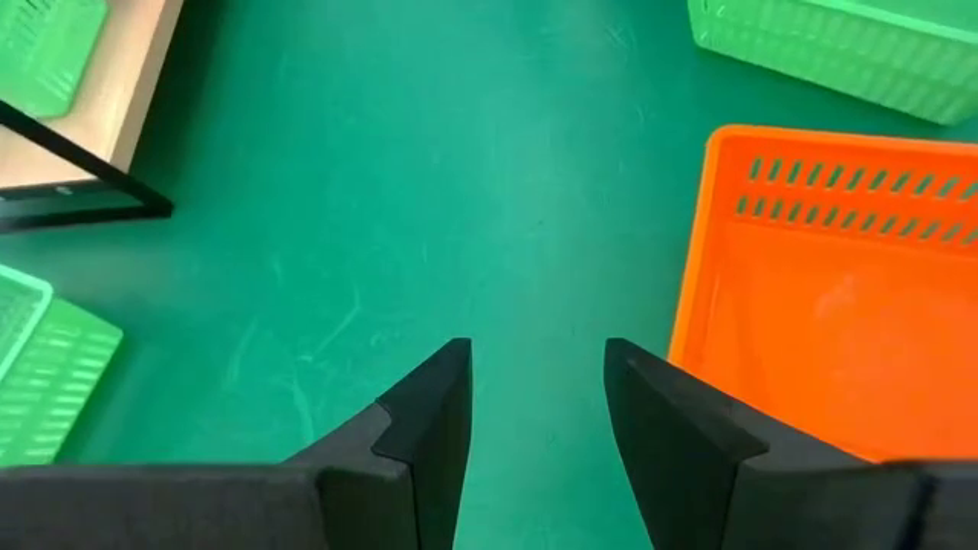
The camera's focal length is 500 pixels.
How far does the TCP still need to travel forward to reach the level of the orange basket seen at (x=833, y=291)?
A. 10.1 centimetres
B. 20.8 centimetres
A. 10.1 centimetres
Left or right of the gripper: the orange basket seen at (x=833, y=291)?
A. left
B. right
B. right
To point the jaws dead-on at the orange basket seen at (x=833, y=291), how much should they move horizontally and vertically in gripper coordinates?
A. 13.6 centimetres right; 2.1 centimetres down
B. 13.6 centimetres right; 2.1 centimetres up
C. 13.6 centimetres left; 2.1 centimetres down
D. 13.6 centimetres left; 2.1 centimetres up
A. 13.6 centimetres right; 2.1 centimetres down
